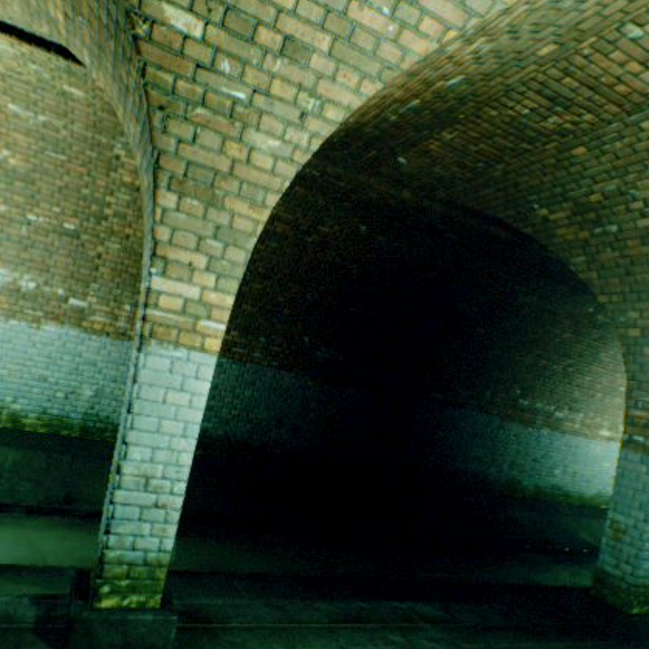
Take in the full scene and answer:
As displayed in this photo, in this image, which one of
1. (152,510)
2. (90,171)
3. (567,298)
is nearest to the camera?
(152,510)

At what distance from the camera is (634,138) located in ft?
14.4

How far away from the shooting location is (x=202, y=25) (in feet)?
8.68

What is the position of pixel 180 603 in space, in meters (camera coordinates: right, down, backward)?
(-1.09, 2.10, -3.42)

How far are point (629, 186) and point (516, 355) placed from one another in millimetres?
6031

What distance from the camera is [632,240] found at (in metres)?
5.10

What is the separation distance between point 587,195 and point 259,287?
4725 millimetres

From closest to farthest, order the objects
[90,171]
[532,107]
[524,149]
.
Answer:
[532,107] → [524,149] → [90,171]

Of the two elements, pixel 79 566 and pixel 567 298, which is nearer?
pixel 79 566

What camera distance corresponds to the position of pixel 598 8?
3.24 meters

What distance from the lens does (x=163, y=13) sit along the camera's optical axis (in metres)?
2.58

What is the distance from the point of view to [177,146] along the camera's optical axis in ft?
9.29

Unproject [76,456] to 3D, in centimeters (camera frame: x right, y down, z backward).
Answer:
(-368, 197, -694)

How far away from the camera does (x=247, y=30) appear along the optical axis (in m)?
2.70

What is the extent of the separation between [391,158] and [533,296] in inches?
193

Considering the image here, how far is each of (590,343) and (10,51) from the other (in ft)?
35.0

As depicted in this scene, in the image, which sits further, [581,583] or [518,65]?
[581,583]

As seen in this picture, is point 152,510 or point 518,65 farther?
point 518,65

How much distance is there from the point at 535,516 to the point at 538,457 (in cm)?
130

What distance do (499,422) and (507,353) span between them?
1490 mm

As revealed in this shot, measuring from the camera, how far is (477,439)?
33.9 ft

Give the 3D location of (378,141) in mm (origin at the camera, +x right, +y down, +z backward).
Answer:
(506, -1730, -5172)

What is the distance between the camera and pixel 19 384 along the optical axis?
6.85 m
